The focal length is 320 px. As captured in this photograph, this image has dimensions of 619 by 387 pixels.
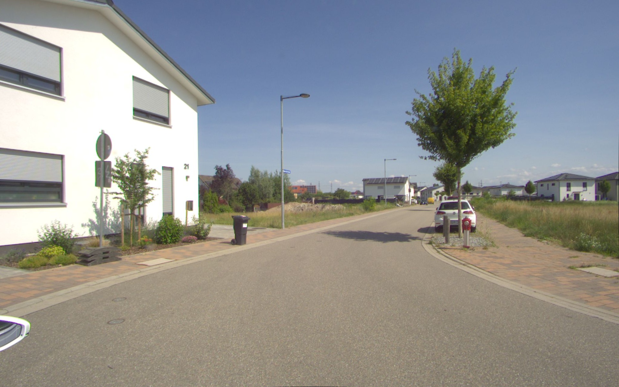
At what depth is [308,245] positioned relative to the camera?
1077cm

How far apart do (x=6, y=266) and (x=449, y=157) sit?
497 inches

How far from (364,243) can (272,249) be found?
3.64m

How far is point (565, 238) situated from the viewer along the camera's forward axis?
1094 centimetres

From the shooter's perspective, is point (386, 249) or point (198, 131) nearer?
point (386, 249)

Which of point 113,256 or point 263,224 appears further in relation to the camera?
point 263,224

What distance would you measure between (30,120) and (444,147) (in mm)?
12829

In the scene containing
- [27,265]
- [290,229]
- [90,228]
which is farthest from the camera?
[290,229]

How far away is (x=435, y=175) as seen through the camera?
3902 cm

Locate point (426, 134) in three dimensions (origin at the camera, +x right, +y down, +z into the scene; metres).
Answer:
(4.28, -2.30, 11.67)

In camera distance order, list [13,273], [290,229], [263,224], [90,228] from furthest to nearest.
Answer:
[263,224] → [290,229] → [90,228] → [13,273]

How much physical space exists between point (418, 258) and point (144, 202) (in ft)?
27.4

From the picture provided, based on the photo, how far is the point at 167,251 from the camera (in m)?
9.07

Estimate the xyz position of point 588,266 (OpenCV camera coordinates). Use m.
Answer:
(6.25, 1.45, 7.10)

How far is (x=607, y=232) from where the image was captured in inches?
413

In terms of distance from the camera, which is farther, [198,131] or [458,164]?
[198,131]

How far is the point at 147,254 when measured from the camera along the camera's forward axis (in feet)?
28.1

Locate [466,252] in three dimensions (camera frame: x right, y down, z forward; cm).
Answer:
(463, 151, 934)

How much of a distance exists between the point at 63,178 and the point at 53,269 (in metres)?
3.89

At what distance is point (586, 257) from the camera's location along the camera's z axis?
26.2ft

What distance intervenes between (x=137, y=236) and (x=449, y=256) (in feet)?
31.2

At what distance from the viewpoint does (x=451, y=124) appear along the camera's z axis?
1178 centimetres

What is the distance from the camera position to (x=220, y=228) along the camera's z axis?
1532cm
